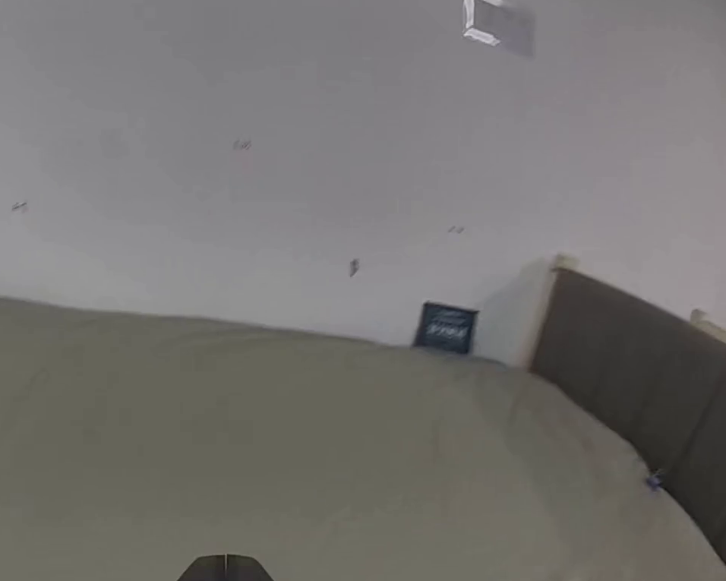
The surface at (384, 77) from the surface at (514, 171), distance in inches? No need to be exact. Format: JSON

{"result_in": 17}

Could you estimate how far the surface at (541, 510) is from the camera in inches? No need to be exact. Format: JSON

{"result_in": 22}

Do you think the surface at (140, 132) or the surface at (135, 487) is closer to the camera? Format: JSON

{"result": "surface at (135, 487)"}

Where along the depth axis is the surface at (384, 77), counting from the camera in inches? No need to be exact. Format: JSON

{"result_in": 43}

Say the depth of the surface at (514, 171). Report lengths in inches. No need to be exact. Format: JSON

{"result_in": 48}

